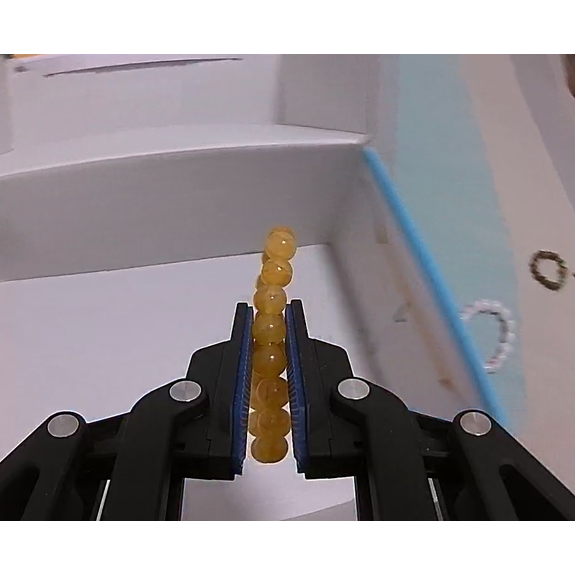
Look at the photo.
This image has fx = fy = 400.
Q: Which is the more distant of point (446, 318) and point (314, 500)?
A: point (314, 500)
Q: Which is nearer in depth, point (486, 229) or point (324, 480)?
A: point (324, 480)
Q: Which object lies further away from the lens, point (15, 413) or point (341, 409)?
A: point (15, 413)
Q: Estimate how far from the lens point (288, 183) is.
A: 10.8 inches
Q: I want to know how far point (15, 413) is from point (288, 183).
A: 10.6 inches
